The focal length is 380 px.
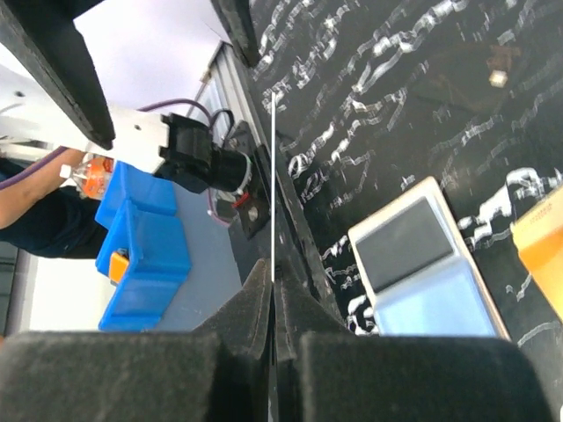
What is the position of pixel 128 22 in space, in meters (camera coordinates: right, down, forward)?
(-0.268, -0.331, 0.666)

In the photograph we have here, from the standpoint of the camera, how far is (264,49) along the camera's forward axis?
621mm

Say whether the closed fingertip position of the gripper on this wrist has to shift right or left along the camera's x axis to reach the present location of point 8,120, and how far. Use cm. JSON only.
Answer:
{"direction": "left", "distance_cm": 27.7}

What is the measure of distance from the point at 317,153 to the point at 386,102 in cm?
10.7

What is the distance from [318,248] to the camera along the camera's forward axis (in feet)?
1.418

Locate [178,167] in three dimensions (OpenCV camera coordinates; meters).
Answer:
(-0.133, -0.056, 0.490)

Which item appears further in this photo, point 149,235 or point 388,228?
point 149,235

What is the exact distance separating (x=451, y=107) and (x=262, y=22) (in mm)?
430

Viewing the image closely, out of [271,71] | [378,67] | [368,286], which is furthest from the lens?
[271,71]

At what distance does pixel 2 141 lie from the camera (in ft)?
4.075

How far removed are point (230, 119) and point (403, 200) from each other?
1.334 ft

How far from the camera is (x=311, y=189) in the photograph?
0.461 metres

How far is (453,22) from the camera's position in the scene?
1.128ft

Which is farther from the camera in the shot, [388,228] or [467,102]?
[388,228]

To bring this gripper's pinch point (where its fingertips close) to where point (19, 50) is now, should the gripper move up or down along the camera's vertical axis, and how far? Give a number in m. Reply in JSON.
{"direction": "up", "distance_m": 0.076}

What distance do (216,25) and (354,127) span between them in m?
0.439

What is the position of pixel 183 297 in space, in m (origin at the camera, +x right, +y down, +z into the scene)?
(-0.180, 0.159, 0.696)

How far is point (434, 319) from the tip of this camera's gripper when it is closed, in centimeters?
20.6

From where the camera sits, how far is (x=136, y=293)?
0.680 m

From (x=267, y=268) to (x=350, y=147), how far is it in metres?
0.317

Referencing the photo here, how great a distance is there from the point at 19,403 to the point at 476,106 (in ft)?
1.146

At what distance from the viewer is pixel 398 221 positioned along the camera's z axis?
0.348 metres

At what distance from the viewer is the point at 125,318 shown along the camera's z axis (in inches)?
28.55

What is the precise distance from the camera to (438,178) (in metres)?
0.328

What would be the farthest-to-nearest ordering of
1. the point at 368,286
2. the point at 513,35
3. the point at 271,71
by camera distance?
the point at 271,71
the point at 368,286
the point at 513,35

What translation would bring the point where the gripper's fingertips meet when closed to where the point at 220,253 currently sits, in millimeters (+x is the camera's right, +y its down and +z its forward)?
(-96, 48, 467)

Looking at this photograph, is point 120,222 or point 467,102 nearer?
point 467,102
